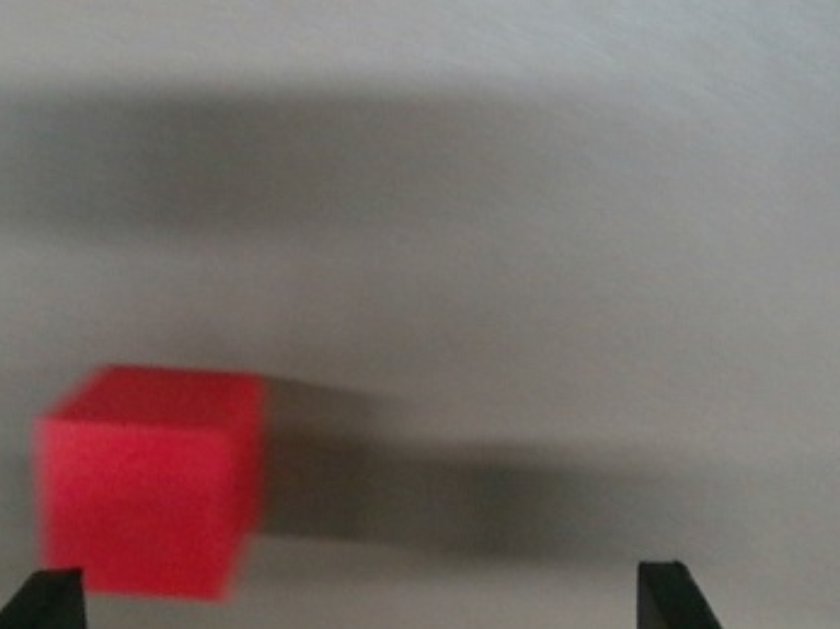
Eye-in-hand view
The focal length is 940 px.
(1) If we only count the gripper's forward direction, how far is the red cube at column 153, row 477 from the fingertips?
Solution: 1.3 cm.
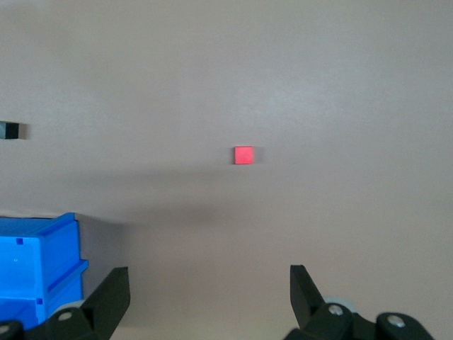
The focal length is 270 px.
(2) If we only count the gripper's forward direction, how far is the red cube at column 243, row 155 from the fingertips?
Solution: 40.6 cm.
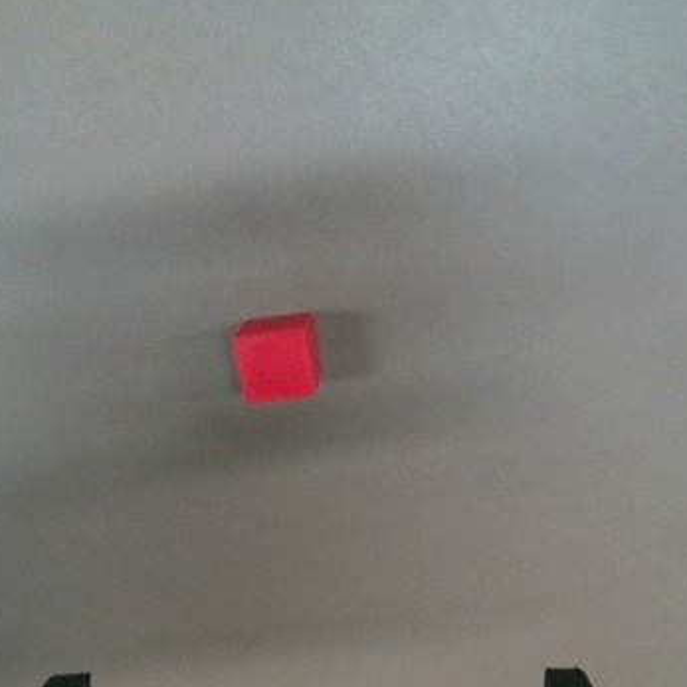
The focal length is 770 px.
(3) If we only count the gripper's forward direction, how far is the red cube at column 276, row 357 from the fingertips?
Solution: 21.4 cm.
